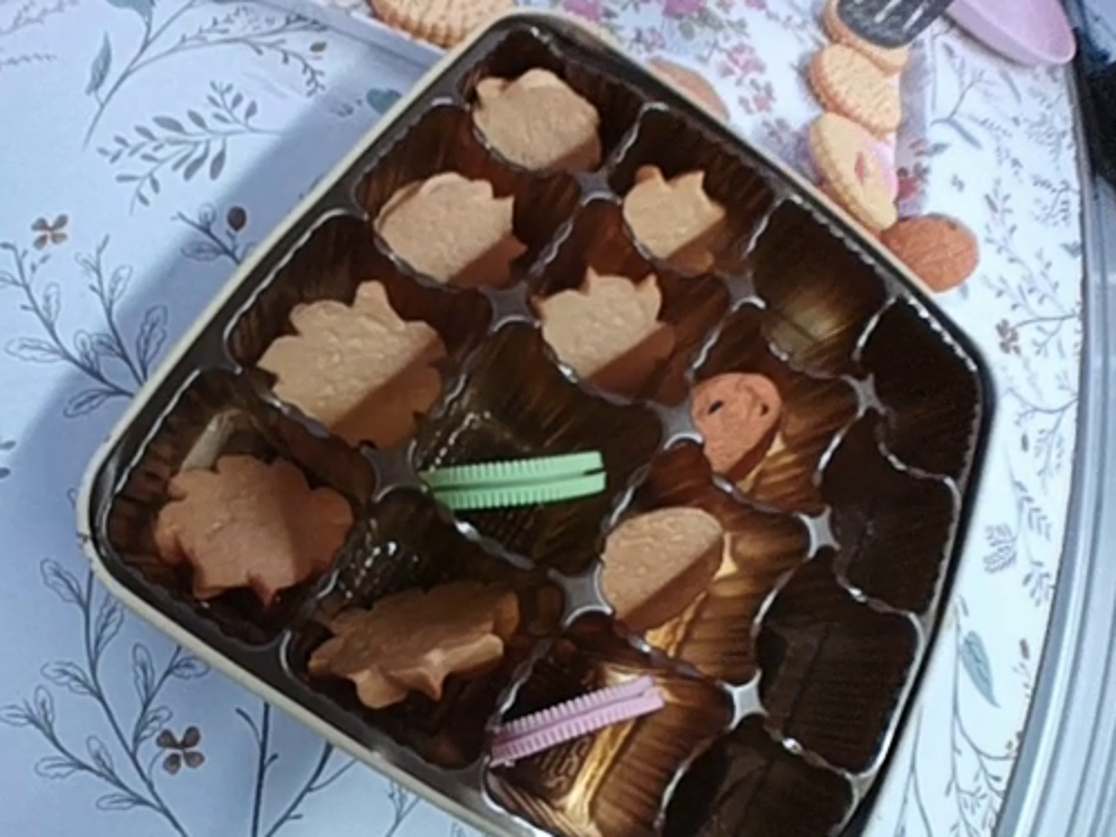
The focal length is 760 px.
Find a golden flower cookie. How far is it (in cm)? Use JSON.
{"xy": [358, 368], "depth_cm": 15.9}
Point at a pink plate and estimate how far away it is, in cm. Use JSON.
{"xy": [1018, 23], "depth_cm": 35.3}
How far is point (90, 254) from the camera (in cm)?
18.9
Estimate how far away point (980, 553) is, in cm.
24.3
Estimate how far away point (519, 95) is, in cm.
18.4
